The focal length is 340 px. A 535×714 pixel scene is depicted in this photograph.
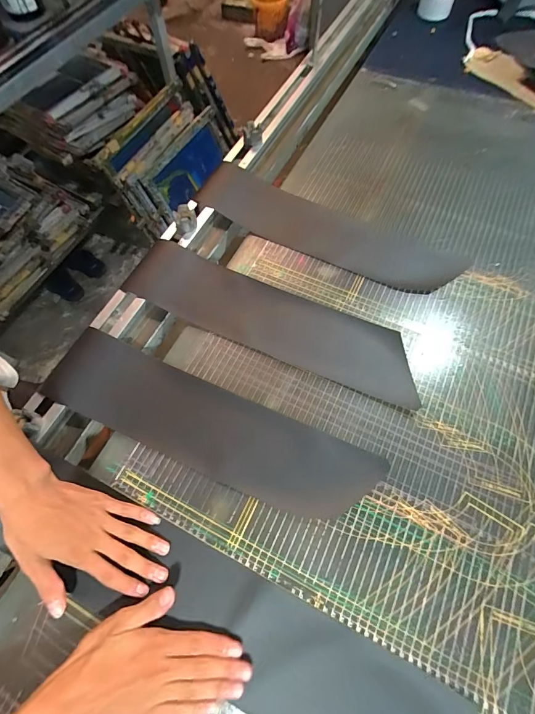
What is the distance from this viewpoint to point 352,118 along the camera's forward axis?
2.868ft

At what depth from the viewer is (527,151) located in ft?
2.498

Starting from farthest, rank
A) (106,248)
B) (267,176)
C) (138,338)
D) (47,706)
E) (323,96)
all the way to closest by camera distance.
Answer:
(106,248), (323,96), (267,176), (138,338), (47,706)

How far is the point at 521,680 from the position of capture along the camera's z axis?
36.0 cm

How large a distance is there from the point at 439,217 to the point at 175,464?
651mm

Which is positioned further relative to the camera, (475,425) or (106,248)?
(106,248)

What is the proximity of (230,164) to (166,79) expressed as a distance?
1.205m

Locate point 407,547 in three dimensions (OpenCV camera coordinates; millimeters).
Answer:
(167, 228, 412)

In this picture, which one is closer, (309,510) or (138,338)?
(309,510)

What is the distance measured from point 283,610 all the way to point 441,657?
17.3cm

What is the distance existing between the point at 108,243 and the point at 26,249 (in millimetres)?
423

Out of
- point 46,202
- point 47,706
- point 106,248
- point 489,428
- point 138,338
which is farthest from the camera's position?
point 106,248

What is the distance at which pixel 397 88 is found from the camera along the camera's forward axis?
93.0 cm

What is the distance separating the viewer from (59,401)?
471 mm

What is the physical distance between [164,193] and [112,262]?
398 millimetres

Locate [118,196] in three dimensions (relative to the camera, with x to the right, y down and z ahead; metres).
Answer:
(-0.596, -0.643, 1.380)

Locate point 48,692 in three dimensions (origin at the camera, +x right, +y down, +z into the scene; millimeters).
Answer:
(-205, 314, 322)

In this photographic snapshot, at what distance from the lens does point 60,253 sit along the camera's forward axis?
1310mm

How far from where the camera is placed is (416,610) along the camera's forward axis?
1.268 feet

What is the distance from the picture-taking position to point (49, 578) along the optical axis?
0.371m

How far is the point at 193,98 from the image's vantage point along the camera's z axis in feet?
5.016

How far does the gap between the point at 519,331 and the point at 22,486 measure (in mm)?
697

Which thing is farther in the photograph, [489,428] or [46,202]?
[46,202]
